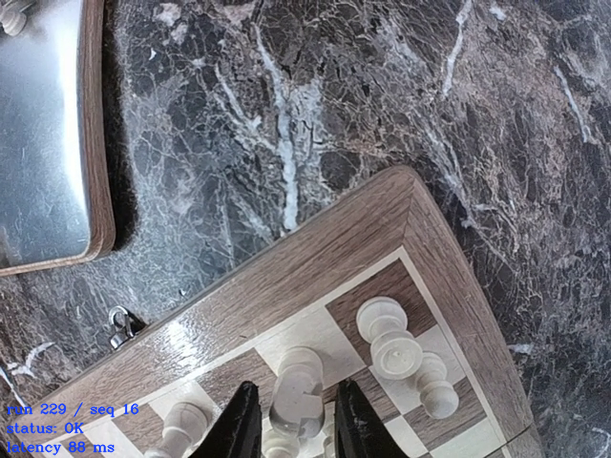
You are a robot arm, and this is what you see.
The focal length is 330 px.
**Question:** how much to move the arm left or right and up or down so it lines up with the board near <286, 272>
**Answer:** Left by 4 mm, then up by 26 mm.

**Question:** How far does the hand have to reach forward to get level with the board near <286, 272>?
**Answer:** Approximately 32 mm.

